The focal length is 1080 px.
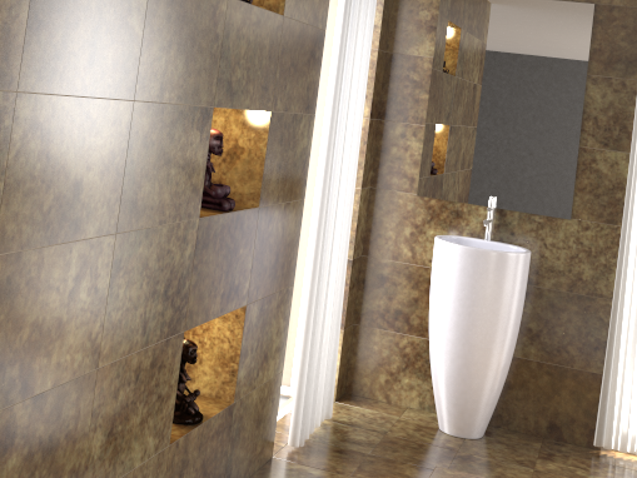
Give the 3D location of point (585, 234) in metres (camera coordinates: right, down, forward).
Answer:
(1.30, -0.04, 5.48)

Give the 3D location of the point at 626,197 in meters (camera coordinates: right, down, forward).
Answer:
(1.48, -0.21, 5.37)

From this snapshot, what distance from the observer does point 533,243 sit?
555 centimetres

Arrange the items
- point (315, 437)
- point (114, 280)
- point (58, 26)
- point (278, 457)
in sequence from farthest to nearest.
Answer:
1. point (315, 437)
2. point (278, 457)
3. point (114, 280)
4. point (58, 26)

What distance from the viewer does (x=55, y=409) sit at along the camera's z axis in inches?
109

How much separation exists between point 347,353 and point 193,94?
2.79 metres

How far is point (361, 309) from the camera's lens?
583 centimetres

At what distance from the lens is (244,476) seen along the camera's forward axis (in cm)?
440

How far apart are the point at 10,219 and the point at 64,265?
12.1 inches

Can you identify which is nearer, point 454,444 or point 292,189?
point 292,189

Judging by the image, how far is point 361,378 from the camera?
231 inches

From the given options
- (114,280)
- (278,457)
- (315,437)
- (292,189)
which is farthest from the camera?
(315,437)

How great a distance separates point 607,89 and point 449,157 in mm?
848

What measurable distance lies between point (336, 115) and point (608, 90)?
5.03 ft

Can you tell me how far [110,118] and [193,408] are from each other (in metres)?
1.40

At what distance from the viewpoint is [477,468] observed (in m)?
5.00

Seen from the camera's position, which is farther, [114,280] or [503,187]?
[503,187]

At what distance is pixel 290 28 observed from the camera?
160 inches

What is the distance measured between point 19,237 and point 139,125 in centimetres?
60

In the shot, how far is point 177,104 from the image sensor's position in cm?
315

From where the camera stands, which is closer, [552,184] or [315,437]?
[315,437]

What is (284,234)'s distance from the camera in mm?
4404

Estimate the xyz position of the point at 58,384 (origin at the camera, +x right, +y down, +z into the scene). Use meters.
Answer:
(-0.64, 0.35, 2.76)
